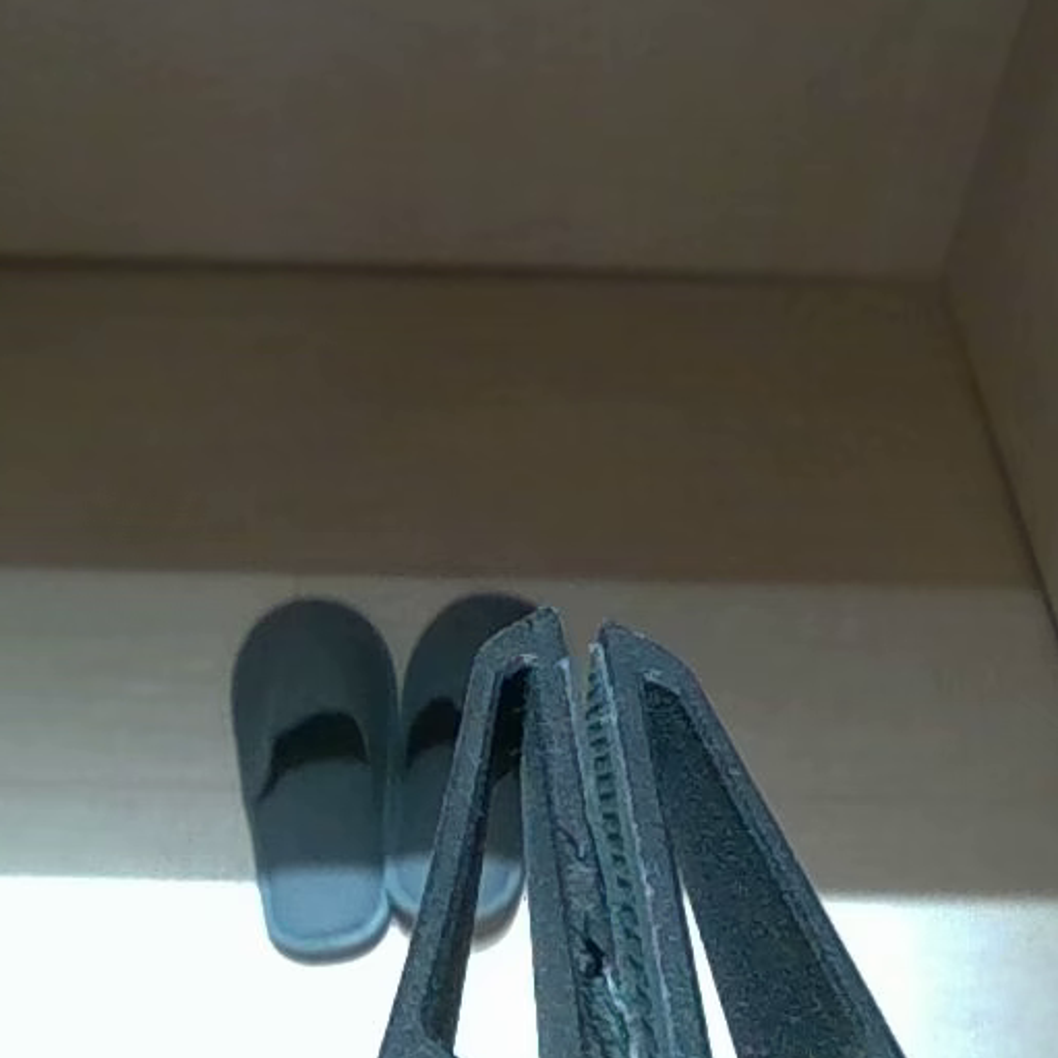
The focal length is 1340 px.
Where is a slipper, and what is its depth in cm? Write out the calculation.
Location: (309, 671)
Endpoints: (243, 779), (384, 779)
Size in the image = 384 - 243 = 141 px
Physical size: about 9.1 cm
Distance = focal length * physical size / size in the image = 1340 * 9.1 / 141 = 86.5 cm
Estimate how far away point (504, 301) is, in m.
1.20
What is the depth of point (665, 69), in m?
1.08
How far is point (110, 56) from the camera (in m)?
1.08
